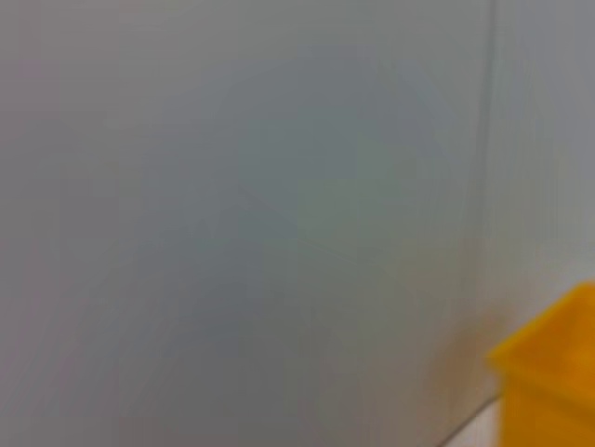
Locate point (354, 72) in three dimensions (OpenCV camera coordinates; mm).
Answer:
(32, -79, 291)

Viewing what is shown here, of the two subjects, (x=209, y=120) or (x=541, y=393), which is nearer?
(x=209, y=120)

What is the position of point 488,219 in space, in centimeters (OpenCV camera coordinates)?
(15.3, -0.5, 44.3)

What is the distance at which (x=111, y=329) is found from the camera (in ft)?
0.786

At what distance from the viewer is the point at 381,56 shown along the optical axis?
0.991ft

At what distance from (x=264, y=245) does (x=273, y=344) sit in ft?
0.199

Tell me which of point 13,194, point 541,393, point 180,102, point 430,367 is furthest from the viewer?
point 430,367

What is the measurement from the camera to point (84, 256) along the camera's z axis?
222 mm

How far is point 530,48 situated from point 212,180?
0.286 metres

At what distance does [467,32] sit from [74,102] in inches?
9.80

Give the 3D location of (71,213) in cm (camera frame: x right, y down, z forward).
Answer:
(-8.2, -0.5, 21.3)

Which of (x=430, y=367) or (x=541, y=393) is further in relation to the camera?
(x=430, y=367)

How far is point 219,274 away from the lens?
27.1 cm

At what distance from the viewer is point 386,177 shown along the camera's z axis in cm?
33.5

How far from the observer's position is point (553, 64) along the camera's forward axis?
451 mm

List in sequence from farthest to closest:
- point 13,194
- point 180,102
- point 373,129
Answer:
point 373,129
point 180,102
point 13,194

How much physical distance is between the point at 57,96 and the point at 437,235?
273mm

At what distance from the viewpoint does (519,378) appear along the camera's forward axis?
370mm

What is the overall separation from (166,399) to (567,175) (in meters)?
0.436

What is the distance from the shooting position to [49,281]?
21.6 cm

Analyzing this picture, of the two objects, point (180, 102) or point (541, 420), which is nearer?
point (180, 102)

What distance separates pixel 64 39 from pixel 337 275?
19.5 centimetres

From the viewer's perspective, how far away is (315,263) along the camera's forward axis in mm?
313
